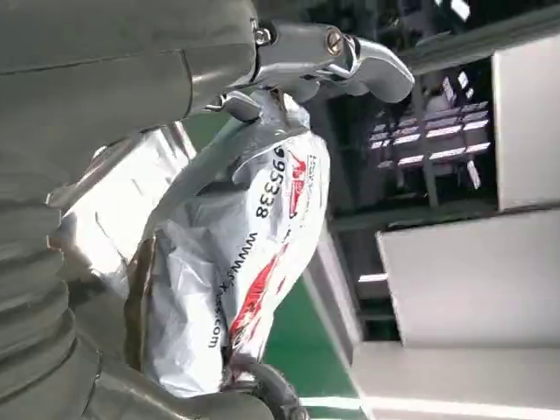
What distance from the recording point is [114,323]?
0.244m

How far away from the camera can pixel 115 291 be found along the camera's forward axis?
0.251 metres

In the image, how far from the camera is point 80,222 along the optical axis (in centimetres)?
23.5

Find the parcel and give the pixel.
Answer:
[247,263]

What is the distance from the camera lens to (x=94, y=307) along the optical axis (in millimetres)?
231

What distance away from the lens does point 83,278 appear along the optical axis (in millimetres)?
228

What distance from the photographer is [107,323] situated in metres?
0.239
